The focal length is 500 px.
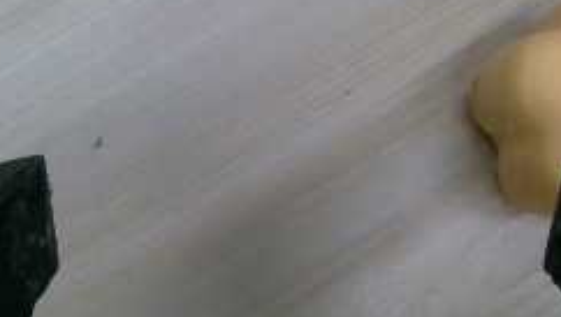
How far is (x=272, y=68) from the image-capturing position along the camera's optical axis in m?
0.160

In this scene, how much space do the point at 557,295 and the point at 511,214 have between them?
29mm

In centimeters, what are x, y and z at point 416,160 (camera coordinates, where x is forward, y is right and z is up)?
(15.9, 4.3, -0.1)

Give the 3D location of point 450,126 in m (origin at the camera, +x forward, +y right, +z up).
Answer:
(0.162, 0.054, 0.010)

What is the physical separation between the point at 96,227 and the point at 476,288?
118 millimetres

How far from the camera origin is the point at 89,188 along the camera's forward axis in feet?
0.497

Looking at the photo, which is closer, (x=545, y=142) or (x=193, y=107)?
(x=545, y=142)

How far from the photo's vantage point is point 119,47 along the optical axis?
0.158 metres

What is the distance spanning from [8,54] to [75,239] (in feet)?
0.203

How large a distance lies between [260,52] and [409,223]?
2.80 inches

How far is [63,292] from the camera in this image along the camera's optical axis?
5.77 inches

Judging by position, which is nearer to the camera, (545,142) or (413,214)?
(545,142)

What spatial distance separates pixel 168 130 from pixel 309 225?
0.172 feet

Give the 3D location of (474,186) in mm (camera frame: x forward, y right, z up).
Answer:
(160, 61, -9)

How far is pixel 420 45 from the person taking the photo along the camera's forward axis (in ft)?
0.539

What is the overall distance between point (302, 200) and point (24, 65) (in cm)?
9.6

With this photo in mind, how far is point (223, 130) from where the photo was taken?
0.157 meters

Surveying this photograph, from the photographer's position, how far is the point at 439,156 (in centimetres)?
16.0

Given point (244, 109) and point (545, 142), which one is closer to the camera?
point (545, 142)

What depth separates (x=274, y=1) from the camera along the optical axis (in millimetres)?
163

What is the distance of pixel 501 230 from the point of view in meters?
0.158
